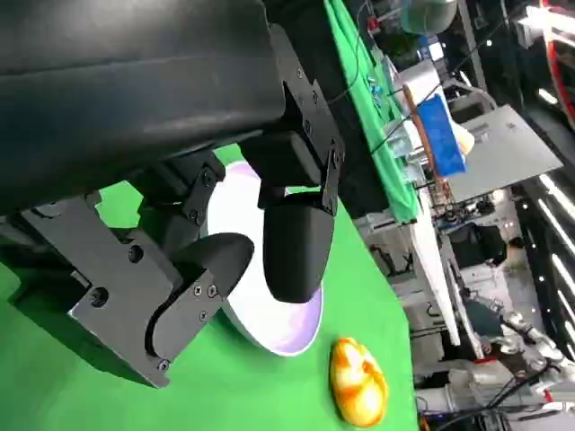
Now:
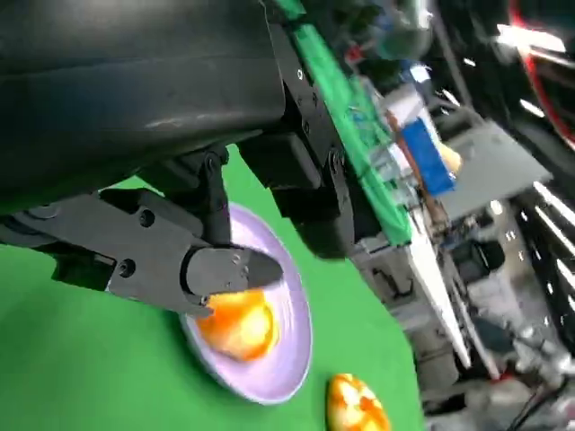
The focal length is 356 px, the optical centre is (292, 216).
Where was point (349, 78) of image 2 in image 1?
[369, 49]
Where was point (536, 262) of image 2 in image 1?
[531, 253]
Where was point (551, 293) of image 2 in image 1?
[542, 284]
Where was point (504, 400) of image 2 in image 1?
[486, 379]
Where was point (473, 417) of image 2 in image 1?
[455, 392]
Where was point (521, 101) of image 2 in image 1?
[537, 87]
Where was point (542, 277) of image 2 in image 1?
[535, 269]
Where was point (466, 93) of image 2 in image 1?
[482, 76]
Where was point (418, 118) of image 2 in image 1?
[435, 95]
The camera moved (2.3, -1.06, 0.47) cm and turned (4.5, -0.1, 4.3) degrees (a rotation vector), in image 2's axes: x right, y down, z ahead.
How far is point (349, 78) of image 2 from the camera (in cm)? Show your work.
Same point in image 1: (369, 49)
Lens distortion: small
Without the rotation = (369, 49) rotated by (-4.5, 0.1, -4.3) degrees = (356, 77)
Shift in x = 356 − 349 = 7 px, too small to triangulate
Depth ≈ 127.6 cm
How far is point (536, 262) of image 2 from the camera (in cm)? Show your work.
Same point in image 1: (531, 253)
Lens distortion: small
Without the rotation = (531, 253) rotated by (-4.5, 0.1, -4.3) degrees = (537, 263)
Shift in x = 537 − 536 = 1 px, too small to triangulate
Depth ≈ 472.2 cm
